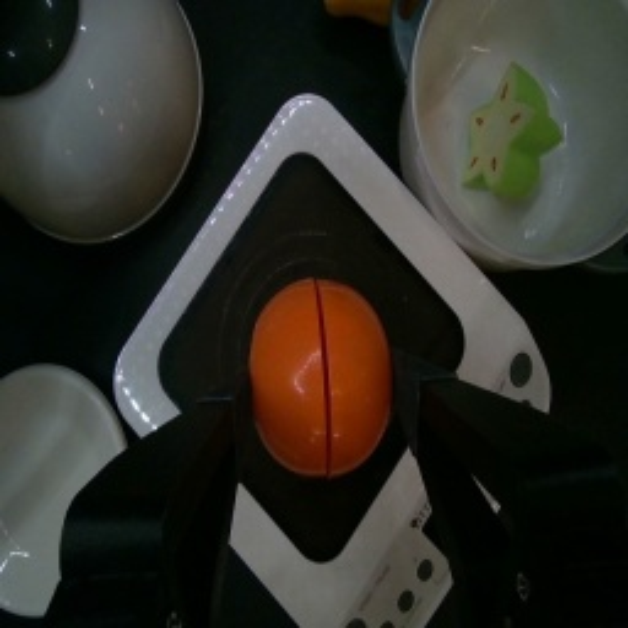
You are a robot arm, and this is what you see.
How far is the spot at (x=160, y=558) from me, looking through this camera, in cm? It's 6.9 cm away.
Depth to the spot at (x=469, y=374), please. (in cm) About 18.8 cm.
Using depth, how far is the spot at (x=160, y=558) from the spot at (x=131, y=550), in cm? That's roughly 0.5 cm.
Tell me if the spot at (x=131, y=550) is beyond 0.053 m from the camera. yes
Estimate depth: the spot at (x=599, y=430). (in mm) That's 214 mm.
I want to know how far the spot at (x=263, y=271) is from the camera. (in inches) The spot at (x=263, y=271) sits about 7.6 in away.
